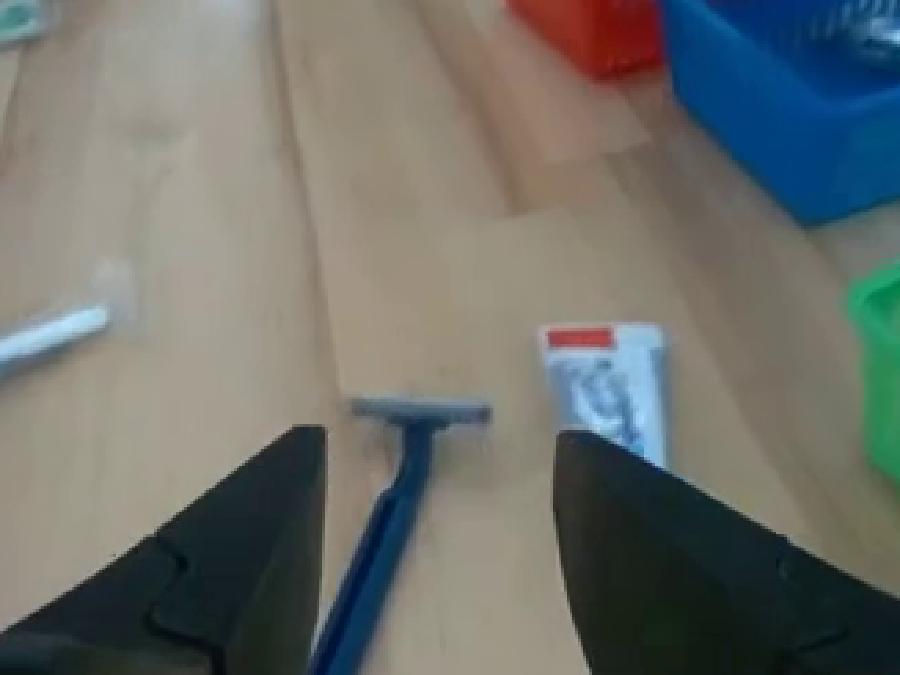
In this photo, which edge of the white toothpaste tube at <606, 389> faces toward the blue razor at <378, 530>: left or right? Left
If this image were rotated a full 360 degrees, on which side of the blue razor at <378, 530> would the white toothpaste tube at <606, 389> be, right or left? Right
